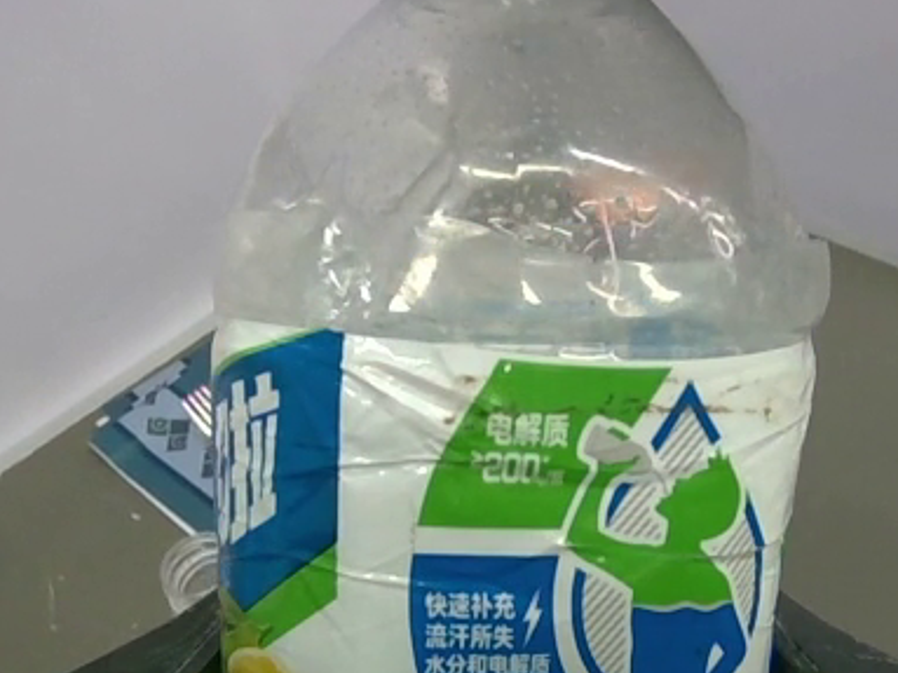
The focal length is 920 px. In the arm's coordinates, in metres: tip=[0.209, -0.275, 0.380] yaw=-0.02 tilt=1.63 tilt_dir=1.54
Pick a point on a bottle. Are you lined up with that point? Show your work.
Bottle: pixel (521, 284)
Spot straight below the gripper: (500, 569)
Error right in the picture ≈ 0.009 m
Error up in the picture ≈ -0.026 m, after correcting for the viewing angle (in raw pixels, the point is above the landing spot)
Picture right, in the arm's axes = (cos(yaw), sin(yaw)) = (cos(-0.02), sin(-0.02)) = (1.000, -0.020)
Picture up, in the arm's axes = (-sin(yaw), cos(yaw)) = (0.020, 1.000)
Move = error right × picture right + error up × picture up = 0.009 × (1.000, -0.020) + (-0.026) × (0.020, 1.000) = (0.008, -0.026) m
New position = tip + move = (0.209, -0.275) + (0.008, -0.026) = (0.217, -0.301) m
Length of the move = √(0.008² + (-0.026)²) = 0.027 m
Lined up (within 0.02 m)? 0.027 ≥ 0.02, so no
